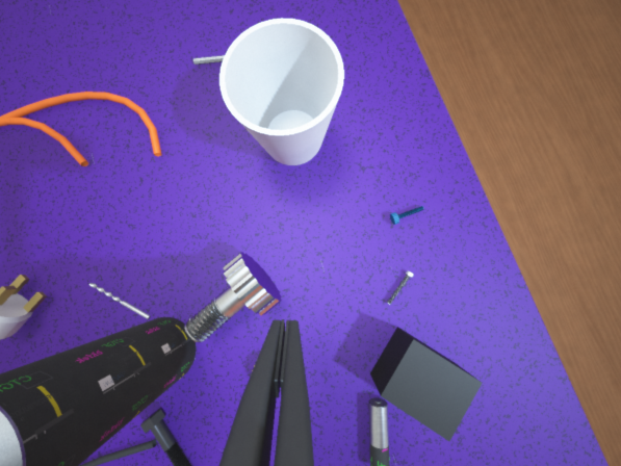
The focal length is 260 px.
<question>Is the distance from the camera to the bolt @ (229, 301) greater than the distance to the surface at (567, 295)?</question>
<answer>No.</answer>
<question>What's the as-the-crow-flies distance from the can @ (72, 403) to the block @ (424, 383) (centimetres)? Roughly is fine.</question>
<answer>19 cm.</answer>
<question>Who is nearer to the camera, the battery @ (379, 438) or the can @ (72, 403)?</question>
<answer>The can.</answer>
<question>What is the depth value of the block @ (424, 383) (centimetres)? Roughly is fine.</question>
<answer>17 cm.</answer>
